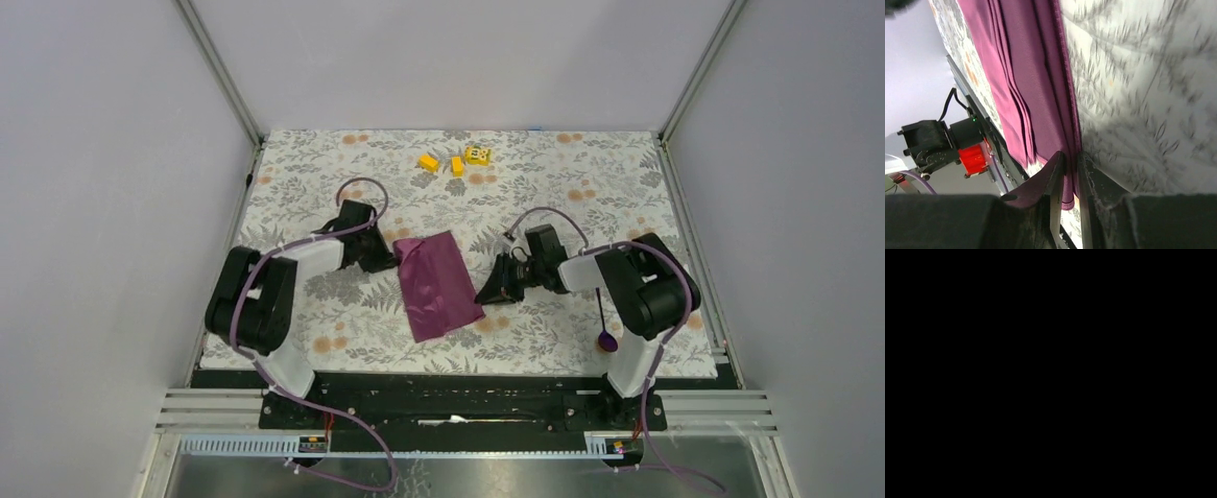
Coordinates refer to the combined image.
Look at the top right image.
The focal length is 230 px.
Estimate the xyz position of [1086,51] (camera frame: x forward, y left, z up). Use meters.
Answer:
(0.104, -0.017, 0.034)

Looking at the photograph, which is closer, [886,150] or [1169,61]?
[1169,61]

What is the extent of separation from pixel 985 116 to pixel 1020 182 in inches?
6.74

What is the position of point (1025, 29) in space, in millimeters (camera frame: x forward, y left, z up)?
(134, 15, 56)

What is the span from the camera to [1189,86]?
2.59 inches

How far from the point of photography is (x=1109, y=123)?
109 mm

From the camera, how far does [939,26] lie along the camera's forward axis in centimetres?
57.3

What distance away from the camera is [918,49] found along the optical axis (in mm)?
649

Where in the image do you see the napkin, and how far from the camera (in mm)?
(1021, 68), 162 mm

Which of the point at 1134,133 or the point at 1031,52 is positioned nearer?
the point at 1134,133

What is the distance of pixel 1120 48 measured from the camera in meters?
0.085

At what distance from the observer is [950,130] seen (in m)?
0.494

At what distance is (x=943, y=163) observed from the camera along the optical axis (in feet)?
1.614

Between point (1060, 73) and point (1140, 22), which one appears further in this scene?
point (1060, 73)

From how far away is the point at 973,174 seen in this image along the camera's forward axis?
1.071 meters

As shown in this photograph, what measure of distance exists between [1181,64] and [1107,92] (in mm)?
39

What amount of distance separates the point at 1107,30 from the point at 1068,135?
0.073 meters
